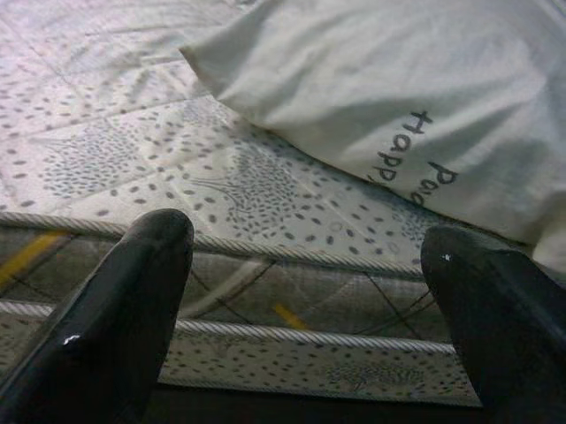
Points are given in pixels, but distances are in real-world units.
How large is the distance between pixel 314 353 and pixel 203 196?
16.5cm

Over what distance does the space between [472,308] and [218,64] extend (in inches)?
12.07

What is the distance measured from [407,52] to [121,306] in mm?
286

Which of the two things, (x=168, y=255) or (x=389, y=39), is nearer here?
(x=168, y=255)

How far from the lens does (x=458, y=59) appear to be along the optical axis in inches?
10.58

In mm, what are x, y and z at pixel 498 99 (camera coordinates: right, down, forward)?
(145, -78, 251)

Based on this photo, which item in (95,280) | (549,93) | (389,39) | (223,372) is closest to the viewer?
(95,280)

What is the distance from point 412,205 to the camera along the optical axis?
341mm

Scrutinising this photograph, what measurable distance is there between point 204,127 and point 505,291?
33.9cm

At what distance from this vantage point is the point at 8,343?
1.017 ft

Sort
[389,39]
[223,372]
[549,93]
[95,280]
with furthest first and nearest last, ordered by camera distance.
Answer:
1. [223,372]
2. [389,39]
3. [549,93]
4. [95,280]

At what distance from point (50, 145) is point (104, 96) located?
96mm

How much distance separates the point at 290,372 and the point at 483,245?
0.30 meters

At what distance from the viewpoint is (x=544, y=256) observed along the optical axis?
278mm

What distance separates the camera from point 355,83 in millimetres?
291

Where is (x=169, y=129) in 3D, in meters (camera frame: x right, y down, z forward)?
(-0.117, -0.081, 0.353)

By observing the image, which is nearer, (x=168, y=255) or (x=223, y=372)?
(x=168, y=255)

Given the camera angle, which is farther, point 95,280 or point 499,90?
point 499,90

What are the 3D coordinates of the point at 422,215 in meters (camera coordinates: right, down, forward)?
(0.123, 0.003, 0.334)

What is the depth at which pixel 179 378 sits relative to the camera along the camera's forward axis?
0.36 metres

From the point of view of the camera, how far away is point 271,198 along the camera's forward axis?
30.9cm

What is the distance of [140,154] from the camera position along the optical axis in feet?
1.05

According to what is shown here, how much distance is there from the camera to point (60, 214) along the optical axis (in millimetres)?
256
